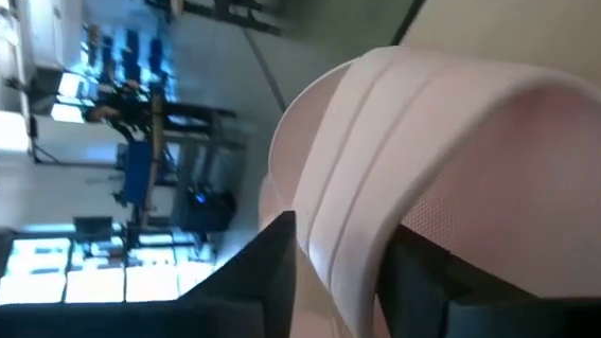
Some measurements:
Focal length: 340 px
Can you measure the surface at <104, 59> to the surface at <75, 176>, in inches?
Approx. 49.6 inches.
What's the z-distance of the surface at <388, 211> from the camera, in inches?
Approx. 3.3 inches.
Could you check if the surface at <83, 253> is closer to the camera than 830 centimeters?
Yes.
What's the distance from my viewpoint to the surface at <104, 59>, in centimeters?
Approx. 345.5 centimeters.
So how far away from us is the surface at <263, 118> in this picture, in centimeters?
Approx. 293.0 centimeters.
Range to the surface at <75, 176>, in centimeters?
Approx. 368.2 centimeters.
